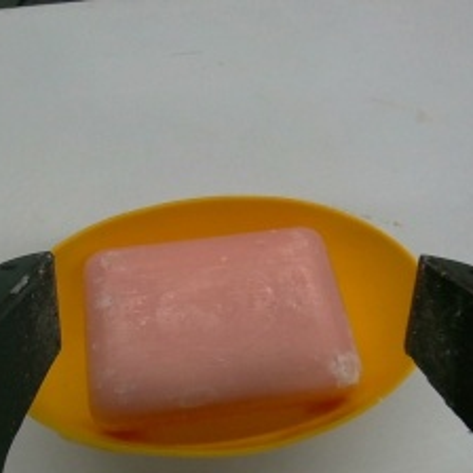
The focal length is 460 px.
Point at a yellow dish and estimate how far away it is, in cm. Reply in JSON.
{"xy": [372, 262], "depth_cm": 14.6}
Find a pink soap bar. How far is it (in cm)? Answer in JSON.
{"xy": [220, 332], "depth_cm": 12.8}
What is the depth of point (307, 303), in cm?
13.2
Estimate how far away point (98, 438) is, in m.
0.118
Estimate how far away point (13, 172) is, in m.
0.223
